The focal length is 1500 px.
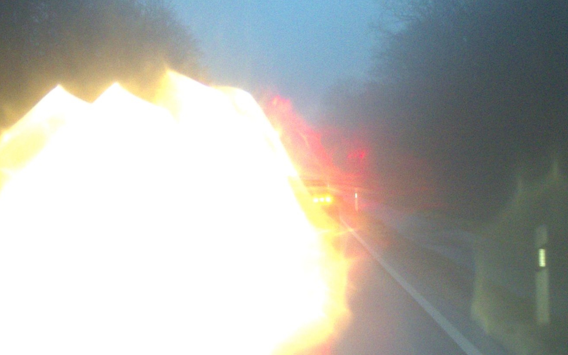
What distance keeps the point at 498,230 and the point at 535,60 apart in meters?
40.6

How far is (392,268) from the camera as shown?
25095mm

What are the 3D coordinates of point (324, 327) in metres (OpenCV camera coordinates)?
(0.67, 2.51, 25.11)

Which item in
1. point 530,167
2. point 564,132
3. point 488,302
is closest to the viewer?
point 530,167

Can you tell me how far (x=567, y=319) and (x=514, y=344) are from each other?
721 millimetres

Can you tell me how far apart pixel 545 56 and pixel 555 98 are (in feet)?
5.38

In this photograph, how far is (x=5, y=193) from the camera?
55120 mm

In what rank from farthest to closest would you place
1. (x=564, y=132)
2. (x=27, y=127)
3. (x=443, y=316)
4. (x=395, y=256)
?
1. (x=27, y=127)
2. (x=564, y=132)
3. (x=395, y=256)
4. (x=443, y=316)

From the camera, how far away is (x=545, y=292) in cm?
1522

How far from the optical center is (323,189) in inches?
985

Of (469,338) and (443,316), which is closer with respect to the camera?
(469,338)

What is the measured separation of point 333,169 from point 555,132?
101 ft

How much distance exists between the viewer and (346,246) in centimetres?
2508

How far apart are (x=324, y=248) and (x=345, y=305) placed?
1031 mm

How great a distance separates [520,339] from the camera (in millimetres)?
15029

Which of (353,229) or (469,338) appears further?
(353,229)

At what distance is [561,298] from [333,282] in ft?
33.0

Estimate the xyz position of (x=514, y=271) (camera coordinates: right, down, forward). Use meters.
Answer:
(2.39, 0.96, 15.42)

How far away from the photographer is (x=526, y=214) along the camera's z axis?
1530 cm

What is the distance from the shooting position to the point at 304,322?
25008 millimetres

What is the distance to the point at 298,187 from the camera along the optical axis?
991 inches

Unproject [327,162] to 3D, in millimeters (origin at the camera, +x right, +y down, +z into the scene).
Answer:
(720, -246, 25017)

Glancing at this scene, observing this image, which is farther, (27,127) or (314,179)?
(27,127)
